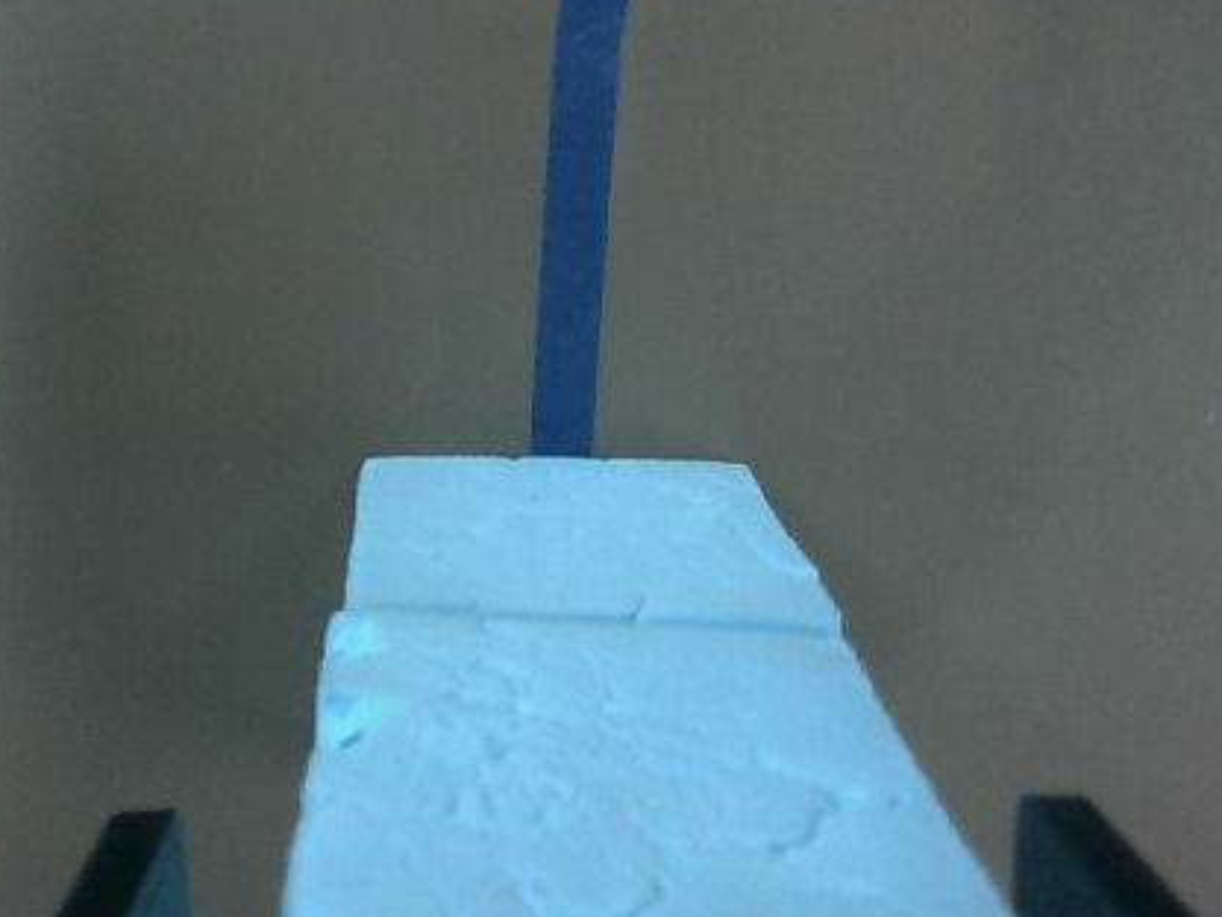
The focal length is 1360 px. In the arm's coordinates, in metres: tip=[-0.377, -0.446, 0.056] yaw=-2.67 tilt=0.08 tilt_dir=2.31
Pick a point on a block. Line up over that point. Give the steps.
Block: at (588, 539)
Spot straight below the gripper: (553, 623)
Offset right in the image ≈ 0.002 m
Offset up in the image ≈ 0.027 m
Image right, in the arm's axes = (cos(yaw), sin(yaw)) = (cos(-2.67), sin(-2.67)) = (-0.891, -0.454)
Image up, in the arm's axes = (-sin(yaw), cos(yaw)) = (0.454, -0.891)
Move = offset right × image right + offset up × image up = 0.002 × (-0.891, -0.454) + 0.027 × (0.454, -0.891) = (0.010, -0.025) m
New position = tip + move = (-0.377, -0.446) + (0.010, -0.025) = (-0.367, -0.471) m
Length of the move = √(0.010² + (-0.025)²) = 0.027 m
Lined up before the move (within 0.02 m)? 0.027 ≥ 0.02, so no
